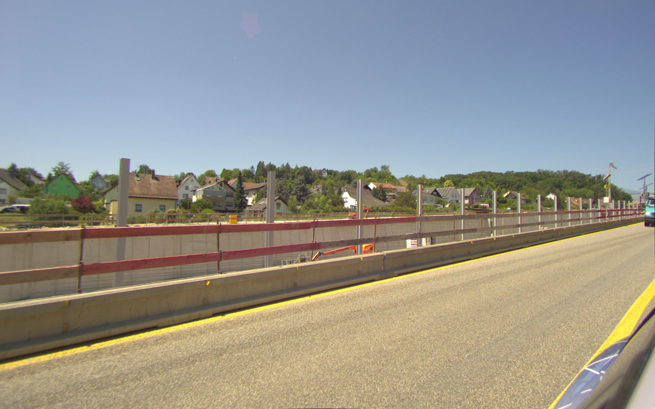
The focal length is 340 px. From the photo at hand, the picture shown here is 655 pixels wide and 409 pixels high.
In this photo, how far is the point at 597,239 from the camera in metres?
14.1

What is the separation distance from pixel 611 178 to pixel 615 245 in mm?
16797

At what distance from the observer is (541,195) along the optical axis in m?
32.4

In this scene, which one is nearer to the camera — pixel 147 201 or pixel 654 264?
pixel 654 264

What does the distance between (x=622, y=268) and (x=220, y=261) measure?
3088 cm

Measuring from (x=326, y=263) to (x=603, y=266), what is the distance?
33808mm

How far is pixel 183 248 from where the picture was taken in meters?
31.3

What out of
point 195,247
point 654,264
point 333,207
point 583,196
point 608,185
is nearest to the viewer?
point 654,264

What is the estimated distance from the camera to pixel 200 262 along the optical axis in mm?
32004

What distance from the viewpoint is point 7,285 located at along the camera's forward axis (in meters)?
23.4

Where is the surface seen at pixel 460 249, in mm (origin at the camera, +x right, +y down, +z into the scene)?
(3671, 1257, 9042)

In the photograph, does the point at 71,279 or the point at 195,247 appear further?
the point at 195,247

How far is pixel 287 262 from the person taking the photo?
38183 mm

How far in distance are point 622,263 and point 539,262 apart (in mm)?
2035

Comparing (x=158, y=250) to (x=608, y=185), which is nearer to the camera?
(x=608, y=185)

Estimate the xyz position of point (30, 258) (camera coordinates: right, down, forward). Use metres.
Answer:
(-21.17, 4.04, 24.46)

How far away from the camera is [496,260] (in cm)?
899

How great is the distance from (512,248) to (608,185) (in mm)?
20371

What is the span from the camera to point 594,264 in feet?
27.0

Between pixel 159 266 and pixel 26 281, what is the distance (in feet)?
28.7

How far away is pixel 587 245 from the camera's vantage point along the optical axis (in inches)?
481

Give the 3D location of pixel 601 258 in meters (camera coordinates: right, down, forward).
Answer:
(7.60, 1.53, 9.26)

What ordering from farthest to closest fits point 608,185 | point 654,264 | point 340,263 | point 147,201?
1. point 147,201
2. point 340,263
3. point 608,185
4. point 654,264
